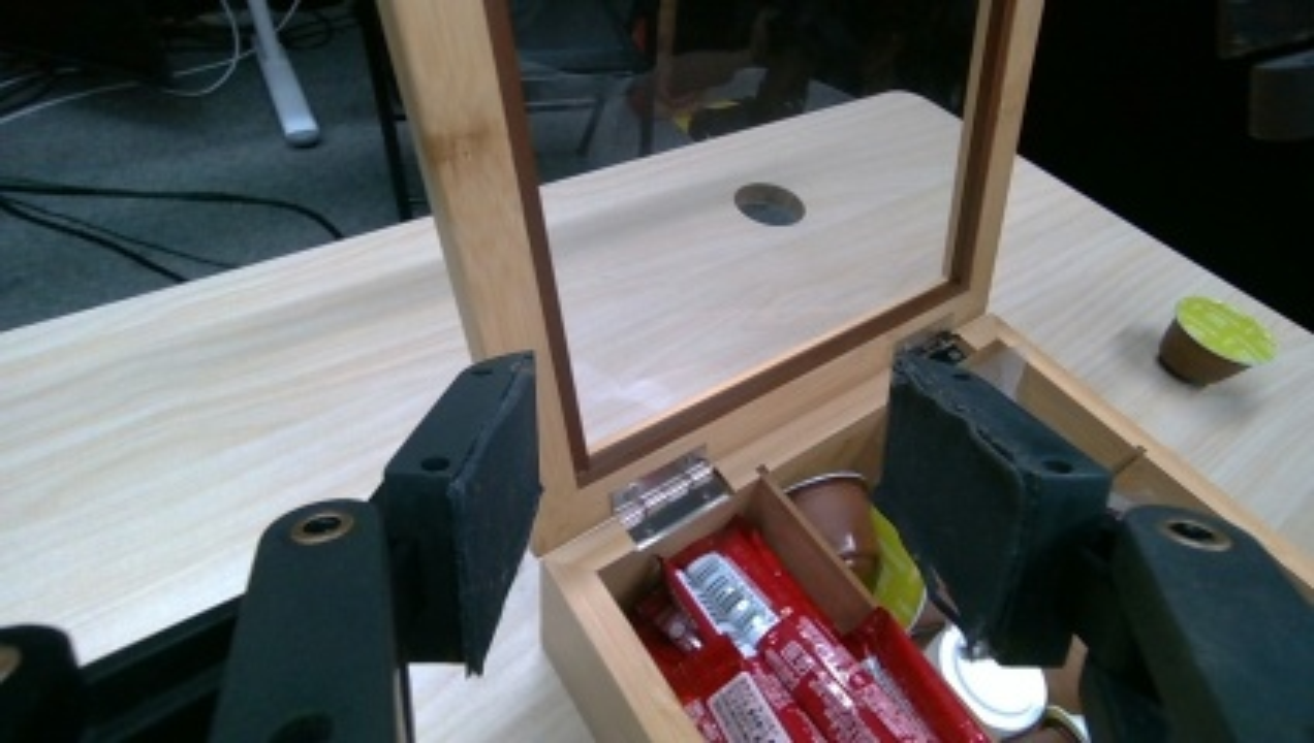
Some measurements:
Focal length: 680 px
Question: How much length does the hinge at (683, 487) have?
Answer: 3.6cm

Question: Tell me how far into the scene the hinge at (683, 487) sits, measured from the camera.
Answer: 22.2cm

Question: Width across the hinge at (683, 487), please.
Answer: 1.8cm

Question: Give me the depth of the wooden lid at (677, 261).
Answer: 19.7cm

